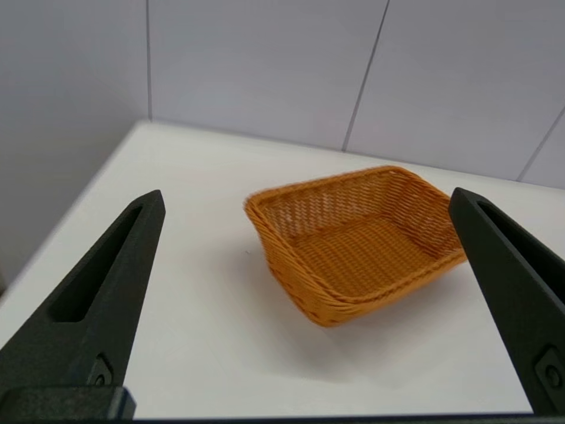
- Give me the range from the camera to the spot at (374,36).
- The camera is 64.9 cm from the spot at (374,36).
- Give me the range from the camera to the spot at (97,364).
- The camera is 7.3 cm from the spot at (97,364).
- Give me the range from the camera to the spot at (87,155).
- The camera is 79.1 cm from the spot at (87,155).
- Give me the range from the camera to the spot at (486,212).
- The camera is 10.8 cm from the spot at (486,212).
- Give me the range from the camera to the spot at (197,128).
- The camera is 73.3 cm from the spot at (197,128).
